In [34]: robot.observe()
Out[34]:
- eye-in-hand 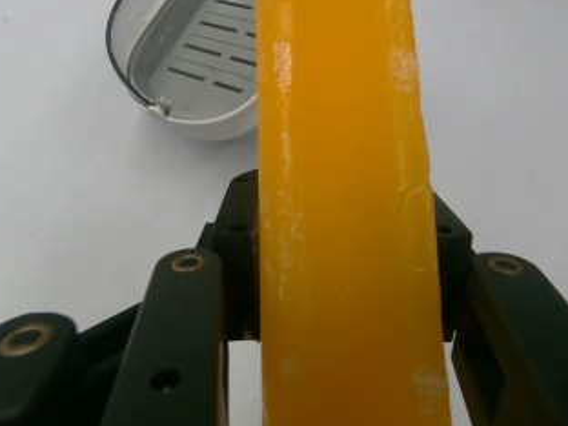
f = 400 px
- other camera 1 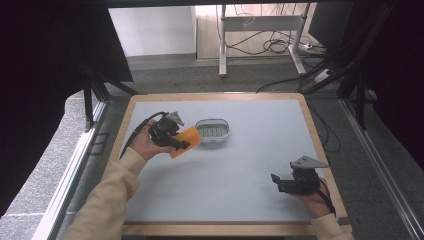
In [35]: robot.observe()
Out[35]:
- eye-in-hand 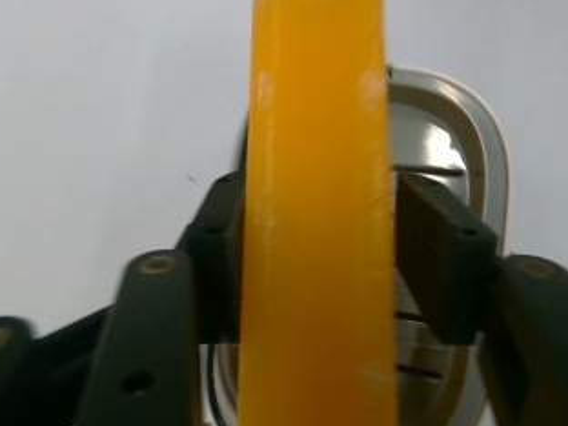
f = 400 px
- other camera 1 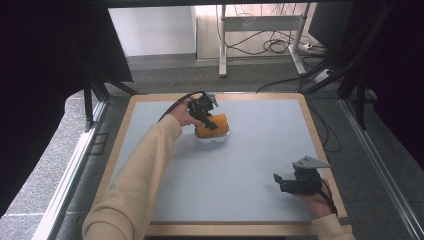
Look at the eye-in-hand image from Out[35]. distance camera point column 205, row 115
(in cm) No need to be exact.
Looks like 18 centimeters.
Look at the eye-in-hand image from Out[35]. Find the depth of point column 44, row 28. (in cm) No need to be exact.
20 centimeters or so.
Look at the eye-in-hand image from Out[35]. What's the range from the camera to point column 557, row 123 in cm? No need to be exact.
It's 17 centimeters away.
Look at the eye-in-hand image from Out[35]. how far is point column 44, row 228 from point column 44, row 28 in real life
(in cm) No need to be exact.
It's about 10 centimeters.
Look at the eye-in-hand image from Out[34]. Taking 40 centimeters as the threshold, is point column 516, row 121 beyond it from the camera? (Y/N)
N
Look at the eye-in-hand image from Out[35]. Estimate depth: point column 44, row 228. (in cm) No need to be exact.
Somewhere near 18 centimeters.
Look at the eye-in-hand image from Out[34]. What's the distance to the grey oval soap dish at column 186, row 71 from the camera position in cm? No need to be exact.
Depth: 20 centimeters.
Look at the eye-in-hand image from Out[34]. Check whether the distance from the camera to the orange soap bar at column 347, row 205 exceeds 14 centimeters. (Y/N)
N
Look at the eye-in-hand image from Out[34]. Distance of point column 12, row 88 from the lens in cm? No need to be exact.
25 centimeters, roughly.
